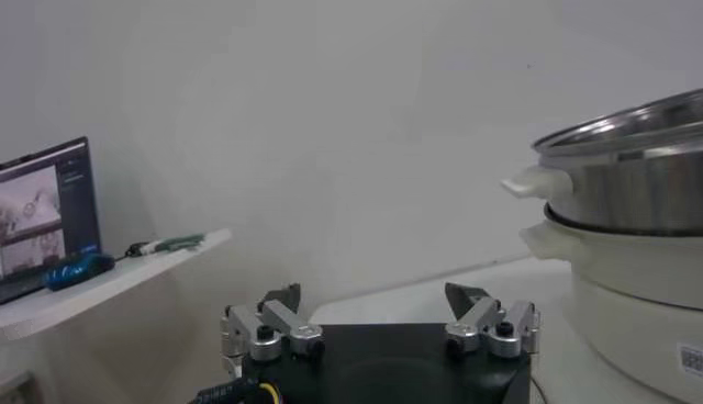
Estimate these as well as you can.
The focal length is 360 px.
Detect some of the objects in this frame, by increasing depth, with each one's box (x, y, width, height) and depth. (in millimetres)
- white electric steamer pot: [502, 90, 201, 314]; 260 mm
- blue computer mouse: [45, 254, 70, 37]; 487 mm
- laptop: [0, 137, 101, 167]; 709 mm

